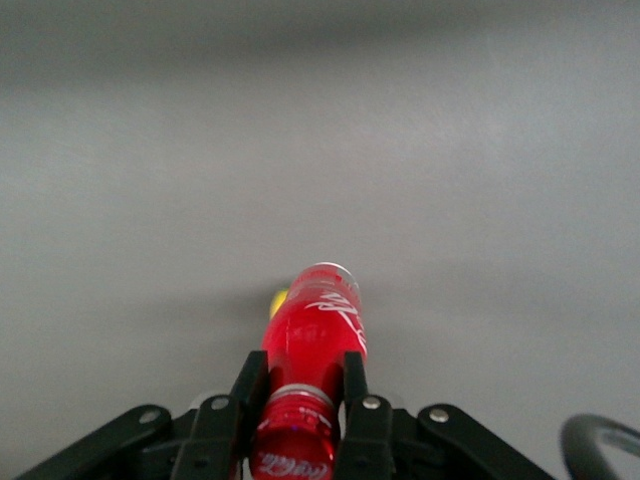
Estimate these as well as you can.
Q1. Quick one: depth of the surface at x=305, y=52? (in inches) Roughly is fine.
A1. 16 inches

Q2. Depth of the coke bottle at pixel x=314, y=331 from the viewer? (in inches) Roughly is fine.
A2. 6 inches

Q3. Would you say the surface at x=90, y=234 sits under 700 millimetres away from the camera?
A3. yep

